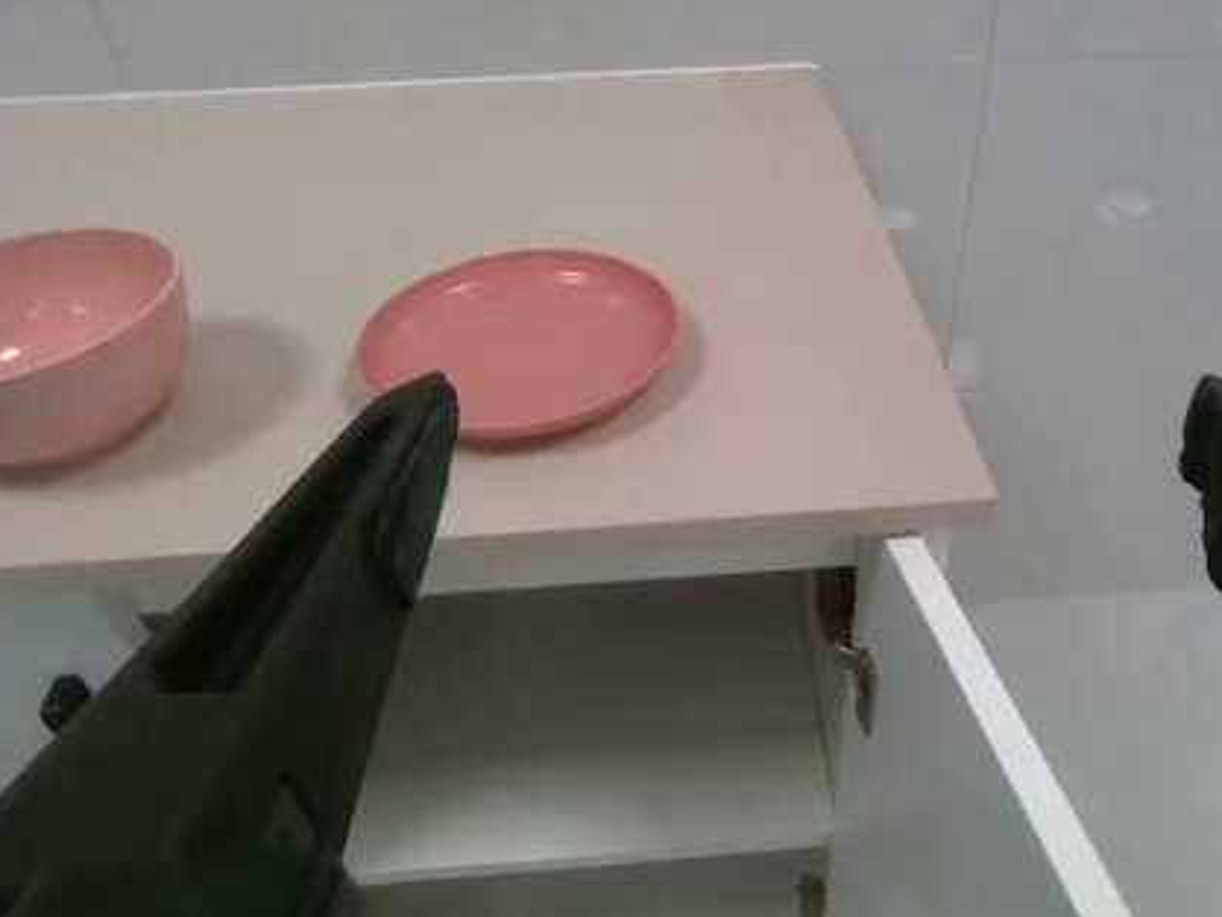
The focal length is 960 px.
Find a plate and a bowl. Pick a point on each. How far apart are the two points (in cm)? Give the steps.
Plate: at (540, 323), depth ≈ 53.7 cm
Bowl: at (19, 300), depth ≈ 49.1 cm
Gap in the image plane ≈ 25.9 cm
Depth gap = 53.7 - 49.1 = 4.6 cm
Distance = √(gap in the image plane² + depth gap²) = √(25.9² + 4.6²) = 26.3 cm
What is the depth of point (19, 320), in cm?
49.2
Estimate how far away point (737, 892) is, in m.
0.899
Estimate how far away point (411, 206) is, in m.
0.651
